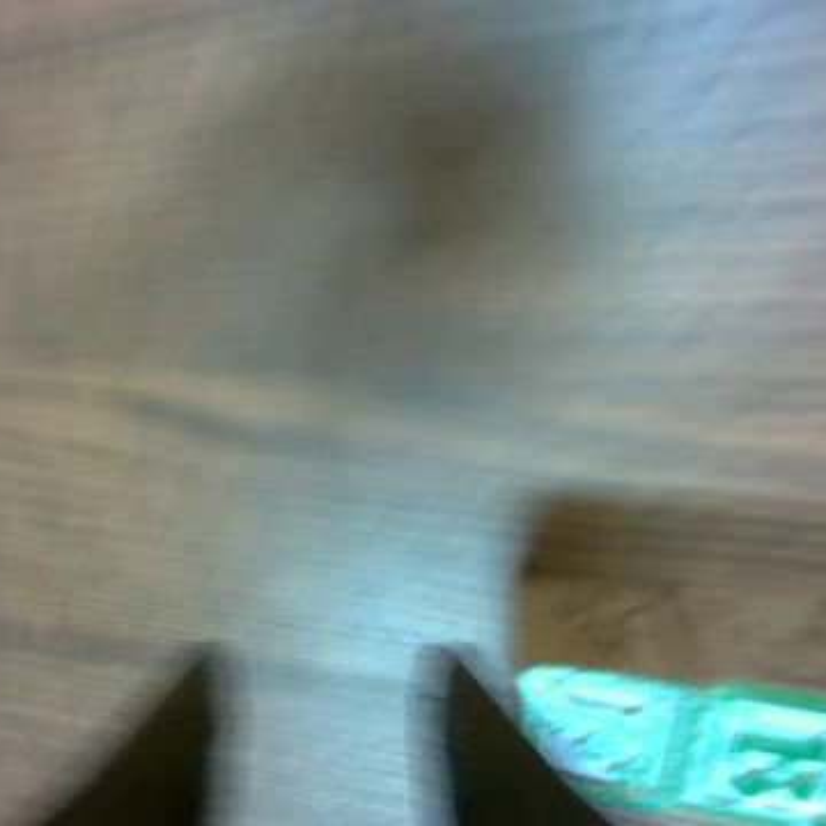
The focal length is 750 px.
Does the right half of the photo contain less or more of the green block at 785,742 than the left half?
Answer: more
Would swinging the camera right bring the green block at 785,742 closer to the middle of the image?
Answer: yes
